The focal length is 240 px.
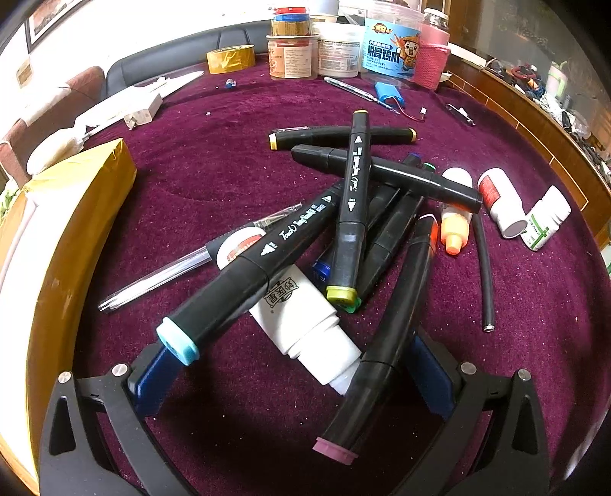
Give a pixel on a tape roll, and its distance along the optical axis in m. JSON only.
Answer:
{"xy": [231, 58], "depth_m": 0.348}

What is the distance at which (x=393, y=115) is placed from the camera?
241 millimetres

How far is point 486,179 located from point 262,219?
0.19 meters

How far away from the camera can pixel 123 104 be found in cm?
32.1

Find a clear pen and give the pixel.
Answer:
(160, 275)

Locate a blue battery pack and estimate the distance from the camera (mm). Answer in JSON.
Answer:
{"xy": [386, 94], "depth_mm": 249}

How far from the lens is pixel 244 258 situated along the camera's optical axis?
0.09m

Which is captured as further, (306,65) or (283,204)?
(306,65)

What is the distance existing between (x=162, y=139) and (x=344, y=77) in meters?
0.31

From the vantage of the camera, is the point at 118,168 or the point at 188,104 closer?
the point at 118,168

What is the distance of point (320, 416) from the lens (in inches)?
3.47

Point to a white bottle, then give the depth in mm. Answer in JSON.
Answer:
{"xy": [309, 328], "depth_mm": 87}

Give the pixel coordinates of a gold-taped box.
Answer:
[73, 229]

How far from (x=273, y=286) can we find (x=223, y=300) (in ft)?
0.08

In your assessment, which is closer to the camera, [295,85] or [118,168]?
[118,168]

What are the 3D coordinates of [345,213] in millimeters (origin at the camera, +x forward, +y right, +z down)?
(111, 25, -18)

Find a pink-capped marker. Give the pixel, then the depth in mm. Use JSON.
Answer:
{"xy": [386, 343], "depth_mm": 79}

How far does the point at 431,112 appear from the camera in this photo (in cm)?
25.9

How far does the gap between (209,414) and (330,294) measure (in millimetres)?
82

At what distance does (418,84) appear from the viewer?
1.032 ft

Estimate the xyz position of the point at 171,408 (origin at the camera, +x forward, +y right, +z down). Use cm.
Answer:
(8.6, -6.1, 7.9)

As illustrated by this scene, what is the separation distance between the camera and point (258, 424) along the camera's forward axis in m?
0.09

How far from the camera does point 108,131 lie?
266mm
